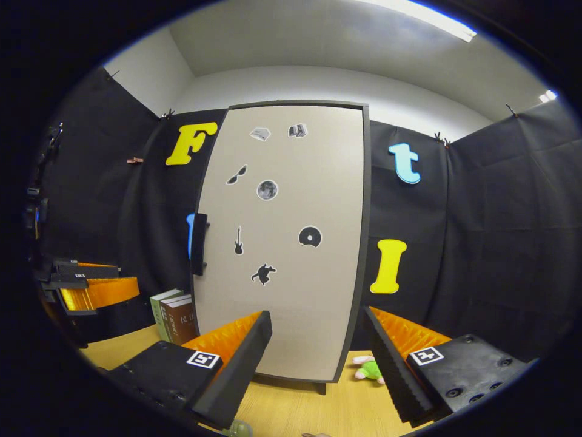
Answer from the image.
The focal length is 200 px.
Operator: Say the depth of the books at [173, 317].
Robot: Maybe 16.4 inches.
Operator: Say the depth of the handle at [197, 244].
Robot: Maybe 14.1 inches.
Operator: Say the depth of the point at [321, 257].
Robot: Maybe 13.1 inches.
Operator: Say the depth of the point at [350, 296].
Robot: Maybe 12.2 inches.
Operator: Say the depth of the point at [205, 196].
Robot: Maybe 15.2 inches.
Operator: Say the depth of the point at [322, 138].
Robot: Maybe 14.6 inches.
